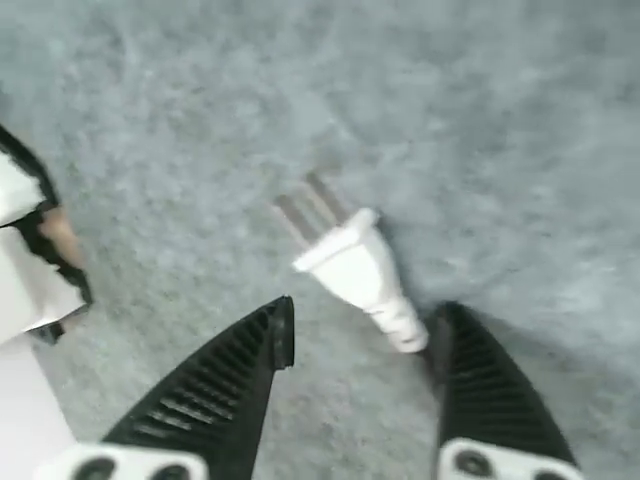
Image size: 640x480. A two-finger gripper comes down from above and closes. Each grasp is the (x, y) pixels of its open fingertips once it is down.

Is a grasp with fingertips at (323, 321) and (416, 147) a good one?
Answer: Yes

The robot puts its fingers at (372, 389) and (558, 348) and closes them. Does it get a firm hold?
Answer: No

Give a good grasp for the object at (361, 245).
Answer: [[340, 311], [443, 248]]

